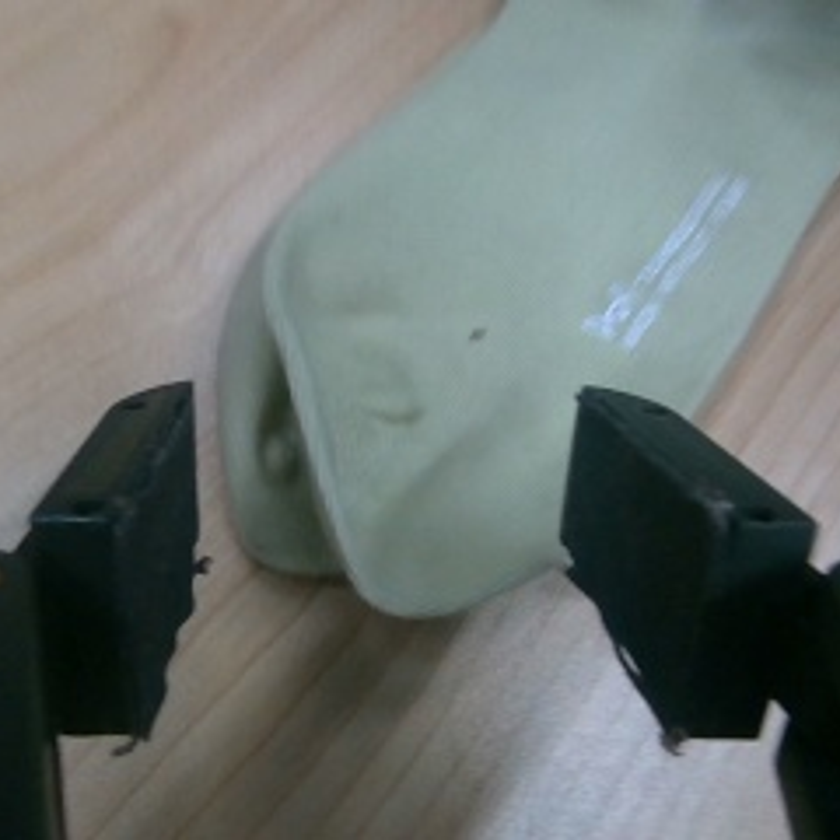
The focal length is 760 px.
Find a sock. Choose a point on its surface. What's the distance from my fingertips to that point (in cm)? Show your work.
Where the fingertips would meet: pixel (380, 471), depth ~ 11.4 cm
Sock: pixel (551, 264), depth ~ 14.4 cm
Forward = object depth - fingertip depth = 14.4 - 11.4 = 3.0 cm
Right of the fingertips ~ 3.5 cm
Down from the fingertips ~ -3.7 cm
Distance = sqrt(forward**2 + right**2 + down**2) = sqrt(3.0**2 + 3.5**2 + (-3.7)**2) = 5.9 cm
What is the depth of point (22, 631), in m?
0.06
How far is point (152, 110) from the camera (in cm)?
16.0
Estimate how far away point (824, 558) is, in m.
0.13
